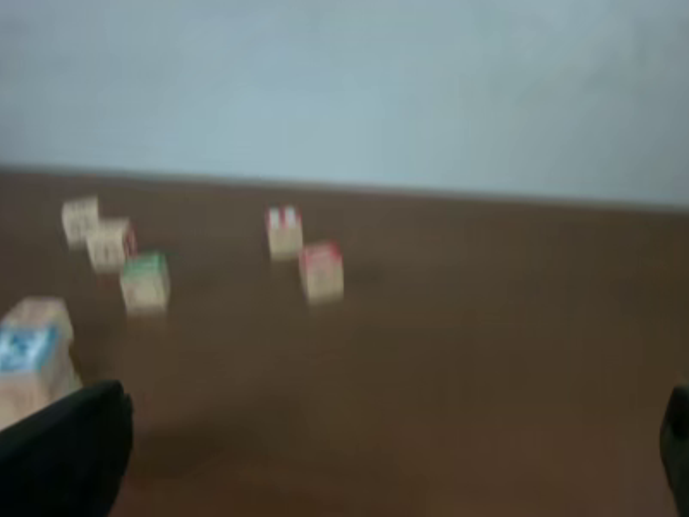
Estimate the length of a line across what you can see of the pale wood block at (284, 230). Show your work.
Physical size ~ 4.8 cm
Edges: (284, 206), (284, 258)
Size in the image = 258 - 206 = 52 px
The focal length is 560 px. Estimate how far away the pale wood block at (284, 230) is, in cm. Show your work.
Depth = focal length * physical size / size in the image = 560 * 4.8 / 52 = 51.7 cm
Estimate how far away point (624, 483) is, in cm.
30.1
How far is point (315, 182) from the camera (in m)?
0.66
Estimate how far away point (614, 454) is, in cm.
31.9
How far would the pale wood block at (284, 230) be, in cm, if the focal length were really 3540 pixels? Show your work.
Depth = focal length * physical size / size in the image = 3540 * 4.8 / 52 = 326.8 cm
